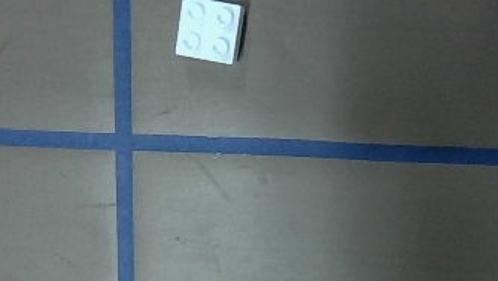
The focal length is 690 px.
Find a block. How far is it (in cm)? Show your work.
Pixel: (212, 26)
Endpoints: (179, 25), (240, 36)
Span in the image = sqrt((240 - 179)**2 + (36 - 25)**2) = 62 px
Actual span ~ 3.3 cm
Distance from the camera = focal length * actual span / span in the image = 690 * 3.3 / 62 = 36.7 cm
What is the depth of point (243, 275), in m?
0.391
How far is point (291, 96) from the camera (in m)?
0.369
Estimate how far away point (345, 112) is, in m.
0.370
